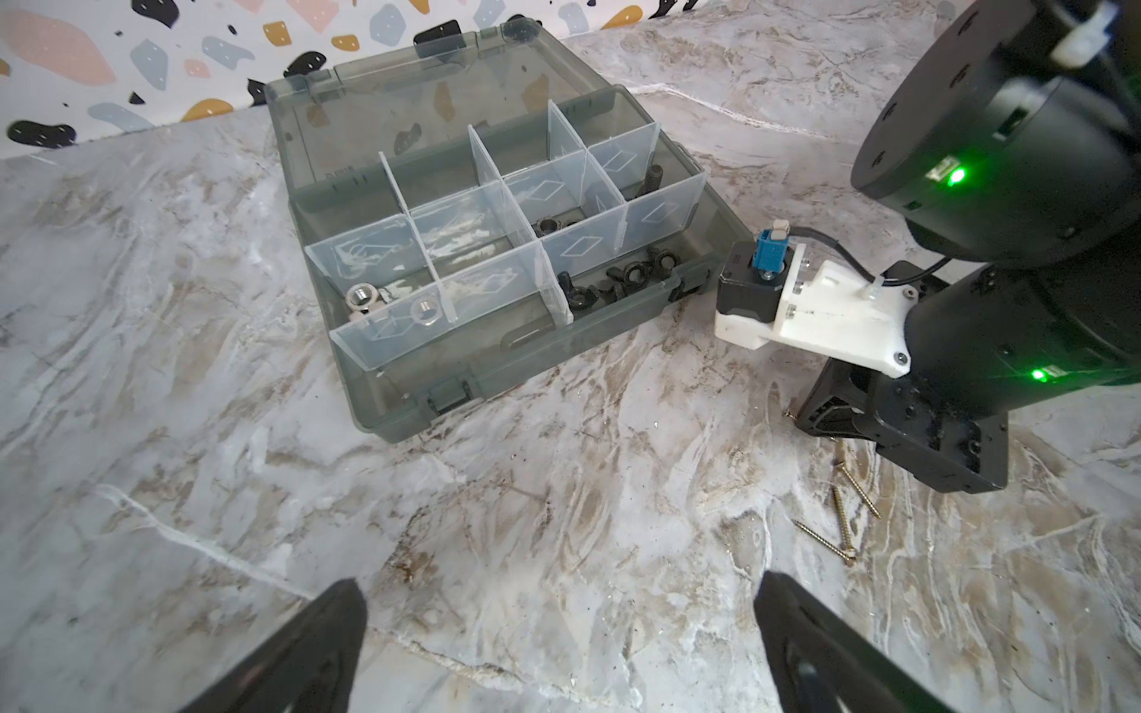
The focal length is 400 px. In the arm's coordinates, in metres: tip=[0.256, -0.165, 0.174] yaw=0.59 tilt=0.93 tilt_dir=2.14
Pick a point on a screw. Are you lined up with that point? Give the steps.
Screw: at (841, 466)
Going straight down, the gripper lands at: (552, 596)
Error right in the picture: about 0.201 m
Error up in the picture: about 0.072 m
Picture right, in the arm's axes = (cos(yaw), sin(yaw)) = (cos(0.59), sin(0.59)) = (0.831, 0.556)
Picture up, in the arm's axes = (-sin(yaw), cos(yaw)) = (-0.556, 0.831)
Move = error right * picture right + error up * picture up = 0.201 * (0.831, 0.556) + 0.072 * (-0.556, 0.831) = (0.127, 0.172) m
Goal = tip + move = (0.256, -0.165) + (0.127, 0.172) = (0.383, 0.007) m
Distance to move = sqrt(0.127^2 + 0.172^2) = 0.214 m
Lined up (within 0.02 m)? 0.214 >= 0.02, so no
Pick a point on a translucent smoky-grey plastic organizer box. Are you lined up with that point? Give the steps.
Translucent smoky-grey plastic organizer box: at (465, 139)
Going straight down, the gripper lands at: (552, 596)
Error right in the picture: about -0.073 m
Error up in the picture: about 0.317 m
Picture right, in the arm's axes = (cos(yaw), sin(yaw)) = (cos(0.59), sin(0.59)) = (0.831, 0.556)
Picture up, in the arm's axes = (-sin(yaw), cos(yaw)) = (-0.556, 0.831)
Move = error right * picture right + error up * picture up = -0.073 * (0.831, 0.556) + 0.317 * (-0.556, 0.831) = (-0.237, 0.223) m
Goal = tip + move = (0.256, -0.165) + (-0.237, 0.223) = (0.019, 0.058) m
Distance to move = sqrt((-0.237)^2 + 0.223^2) = 0.325 m
Lined up (within 0.02 m)? 0.325 >= 0.02, so no
